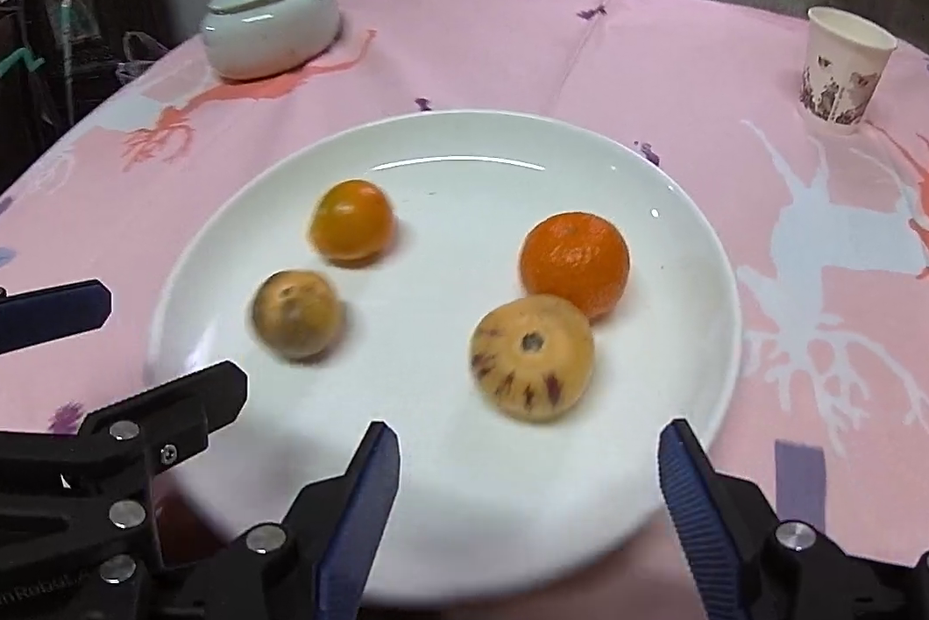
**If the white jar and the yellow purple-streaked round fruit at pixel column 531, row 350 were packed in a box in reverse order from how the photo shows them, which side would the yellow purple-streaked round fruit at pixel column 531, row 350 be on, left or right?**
left

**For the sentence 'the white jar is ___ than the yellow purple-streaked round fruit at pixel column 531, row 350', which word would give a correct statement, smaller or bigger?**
bigger

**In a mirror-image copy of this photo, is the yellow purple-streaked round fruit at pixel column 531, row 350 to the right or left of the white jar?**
left

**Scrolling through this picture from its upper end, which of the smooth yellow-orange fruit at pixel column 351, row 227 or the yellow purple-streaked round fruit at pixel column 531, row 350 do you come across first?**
the smooth yellow-orange fruit

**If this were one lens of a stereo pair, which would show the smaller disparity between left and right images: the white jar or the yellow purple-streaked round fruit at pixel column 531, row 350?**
the white jar

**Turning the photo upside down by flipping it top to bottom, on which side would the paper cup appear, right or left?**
right

